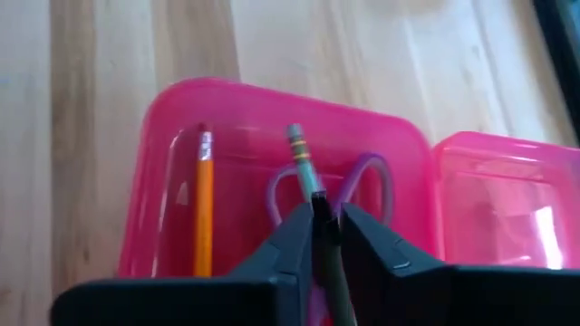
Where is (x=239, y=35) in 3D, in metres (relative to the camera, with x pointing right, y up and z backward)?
(-0.033, 0.075, -0.171)

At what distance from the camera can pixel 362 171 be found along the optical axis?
0.17 meters

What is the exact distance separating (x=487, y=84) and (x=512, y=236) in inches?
4.90

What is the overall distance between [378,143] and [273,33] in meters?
0.09

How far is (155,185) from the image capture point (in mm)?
133

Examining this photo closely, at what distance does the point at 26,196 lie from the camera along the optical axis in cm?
11.9

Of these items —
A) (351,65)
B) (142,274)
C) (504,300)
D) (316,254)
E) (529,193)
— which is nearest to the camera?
(504,300)

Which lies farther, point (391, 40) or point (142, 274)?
point (391, 40)

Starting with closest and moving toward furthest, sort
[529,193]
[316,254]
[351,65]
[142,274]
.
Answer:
[316,254] < [142,274] < [351,65] < [529,193]

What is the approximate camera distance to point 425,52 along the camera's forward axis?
227 mm

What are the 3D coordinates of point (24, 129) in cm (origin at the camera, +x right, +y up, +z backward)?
(-11.6, 1.5, -12.4)

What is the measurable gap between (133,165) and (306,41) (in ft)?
0.41

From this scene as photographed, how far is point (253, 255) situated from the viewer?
6.6 cm

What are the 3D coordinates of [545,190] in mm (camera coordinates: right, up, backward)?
(201, -21, -237)

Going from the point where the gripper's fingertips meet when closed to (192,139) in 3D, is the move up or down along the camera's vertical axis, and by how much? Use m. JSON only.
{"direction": "up", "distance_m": 0.031}

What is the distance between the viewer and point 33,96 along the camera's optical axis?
0.419ft

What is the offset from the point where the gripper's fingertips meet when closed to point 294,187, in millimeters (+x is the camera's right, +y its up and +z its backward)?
(-12, 6, -48)

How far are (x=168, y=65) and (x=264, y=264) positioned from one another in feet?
0.43

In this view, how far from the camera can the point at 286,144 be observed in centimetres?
16.1

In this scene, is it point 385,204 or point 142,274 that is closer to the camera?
point 142,274

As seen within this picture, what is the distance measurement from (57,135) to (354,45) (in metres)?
0.18

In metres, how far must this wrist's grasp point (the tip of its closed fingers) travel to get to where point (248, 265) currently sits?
0.05

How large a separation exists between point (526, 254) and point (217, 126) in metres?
0.24

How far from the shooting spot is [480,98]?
0.24m

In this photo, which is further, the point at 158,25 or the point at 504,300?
the point at 158,25

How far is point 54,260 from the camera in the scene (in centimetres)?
11.8

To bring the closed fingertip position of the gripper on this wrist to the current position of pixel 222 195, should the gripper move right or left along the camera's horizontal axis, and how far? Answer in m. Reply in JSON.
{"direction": "left", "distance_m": 0.047}
